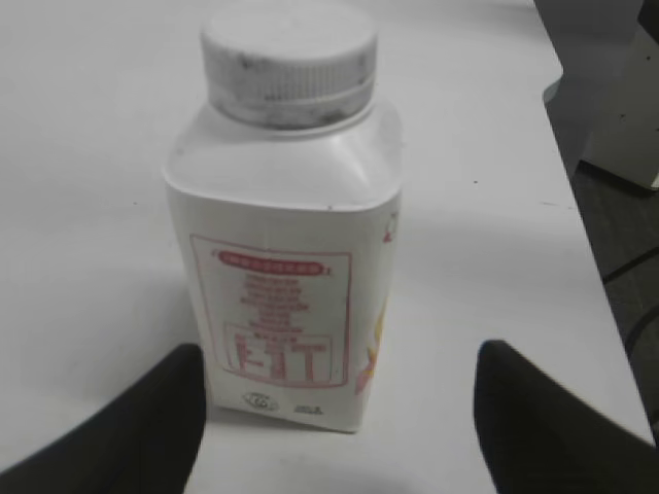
> is the point at x=54, y=417 behind the bottle located at x=285, y=279 depth-wise
True or false?
True.
> Is the distance from the camera to the point at x=78, y=447 greater than the distance to the point at x=108, y=185? True or false?
False.
> Camera-to-point at x=604, y=314 range? Measure in centimeters. Digits only.
20.9
> What distance separates the point at x=311, y=321 from the camera? Measure in centimeters. Digits only.
13.2
> If I'm looking through this camera, how far away is the point at x=220, y=296? Measure in centimeters. Digits only.
13.0
> Depth estimate for the point at x=128, y=305, please. Measure in centimeters. Digits only.
19.7
> what's the real distance the point at x=54, y=417 to the bottle located at x=285, y=279
Measure in centimeters. Digits only.
9.9
> Distance, the point at x=108, y=185 to the point at x=604, y=314? Measure in centimeters. Digits only.
23.3
